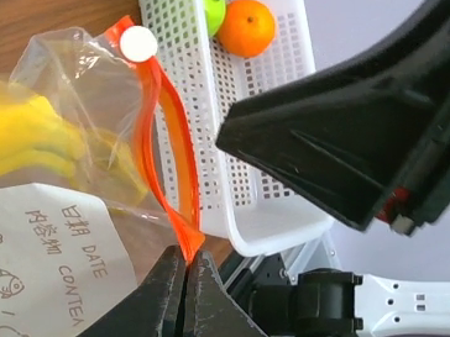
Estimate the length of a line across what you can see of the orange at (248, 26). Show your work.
True size ~ 7.2 cm
Opposite edges: (238, 56), (258, 1)
Size in the image = sqrt((258 - 238)**2 + (56 - 1)**2) = 59 px
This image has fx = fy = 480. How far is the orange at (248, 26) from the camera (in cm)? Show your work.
Distance from the camera = focal length * true size / size in the image = 480 * 7.2 / 59 = 58.6 cm
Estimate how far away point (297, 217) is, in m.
0.609
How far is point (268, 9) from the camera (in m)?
0.630
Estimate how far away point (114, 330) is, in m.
0.083
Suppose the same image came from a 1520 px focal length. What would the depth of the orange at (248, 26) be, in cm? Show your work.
Distance from the camera = focal length * true size / size in the image = 1520 * 7.2 / 59 = 185.5 cm
